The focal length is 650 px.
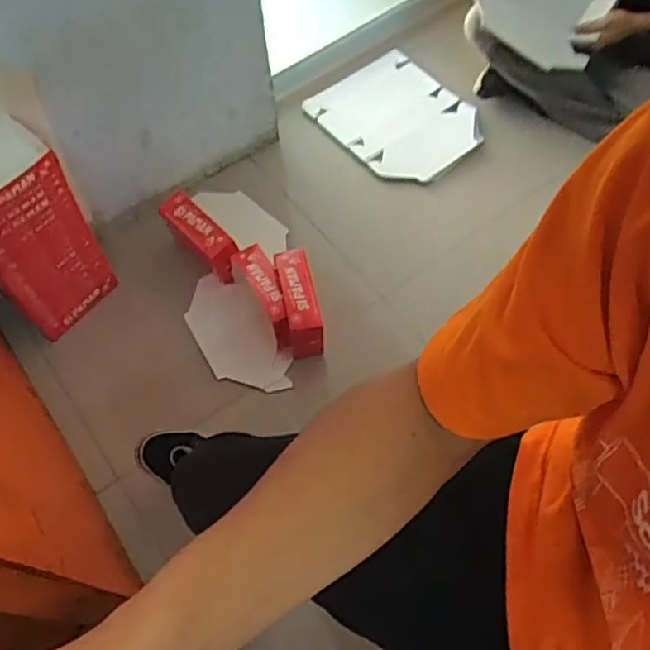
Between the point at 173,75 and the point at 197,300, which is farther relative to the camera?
the point at 197,300

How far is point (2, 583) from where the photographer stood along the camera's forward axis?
59.7 centimetres

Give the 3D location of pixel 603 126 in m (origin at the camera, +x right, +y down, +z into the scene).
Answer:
(0.534, -0.380, 1.244)

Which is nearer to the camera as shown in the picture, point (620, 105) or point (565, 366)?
point (565, 366)

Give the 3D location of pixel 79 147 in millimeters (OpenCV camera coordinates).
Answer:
(-427, -309, 1128)

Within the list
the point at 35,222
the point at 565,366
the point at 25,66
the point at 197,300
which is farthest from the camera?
the point at 197,300

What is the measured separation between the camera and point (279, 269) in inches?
44.96

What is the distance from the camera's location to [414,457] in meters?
0.376

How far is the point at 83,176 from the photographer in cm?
118.8

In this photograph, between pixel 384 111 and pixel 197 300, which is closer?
pixel 197 300

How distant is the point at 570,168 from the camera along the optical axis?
4.350 ft

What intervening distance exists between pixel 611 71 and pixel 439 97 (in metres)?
0.333

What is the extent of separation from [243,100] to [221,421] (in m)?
0.609

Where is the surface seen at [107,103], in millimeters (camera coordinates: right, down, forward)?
(-357, -363, 1063)

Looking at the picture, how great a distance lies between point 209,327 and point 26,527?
537 millimetres

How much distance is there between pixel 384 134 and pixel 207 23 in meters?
0.495

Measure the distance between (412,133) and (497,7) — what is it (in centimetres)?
27.6

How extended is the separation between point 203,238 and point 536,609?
0.899 meters

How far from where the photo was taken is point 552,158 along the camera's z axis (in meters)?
1.306

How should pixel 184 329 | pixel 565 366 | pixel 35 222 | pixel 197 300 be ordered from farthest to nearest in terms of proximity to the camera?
pixel 184 329
pixel 197 300
pixel 35 222
pixel 565 366

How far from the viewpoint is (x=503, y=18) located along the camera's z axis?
49.18 inches

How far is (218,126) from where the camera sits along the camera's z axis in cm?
124.0

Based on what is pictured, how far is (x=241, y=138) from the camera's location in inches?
51.99
